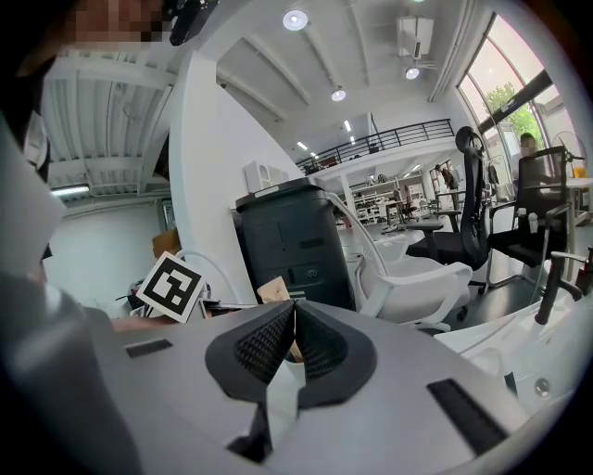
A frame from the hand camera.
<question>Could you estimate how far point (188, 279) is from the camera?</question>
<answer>about 13.3 cm</answer>
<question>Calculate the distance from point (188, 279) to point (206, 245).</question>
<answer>about 51.7 cm</answer>
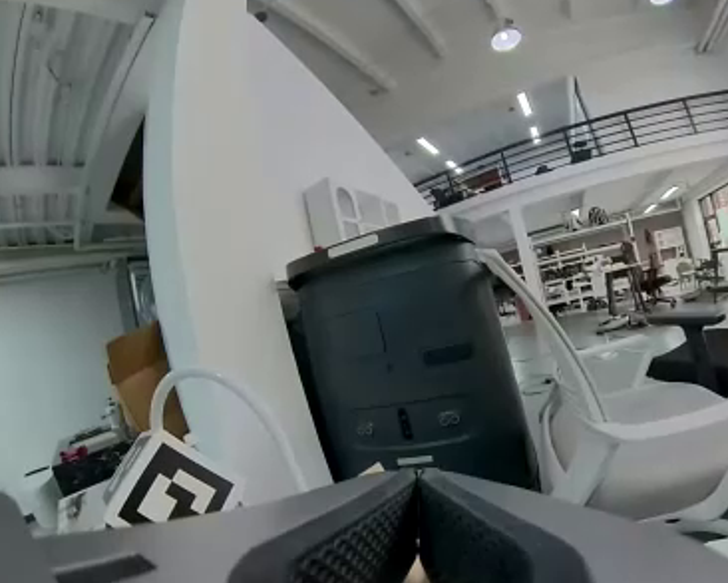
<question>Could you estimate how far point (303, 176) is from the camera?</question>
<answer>about 227.1 cm</answer>
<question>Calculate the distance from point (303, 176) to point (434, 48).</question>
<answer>about 442.1 cm</answer>
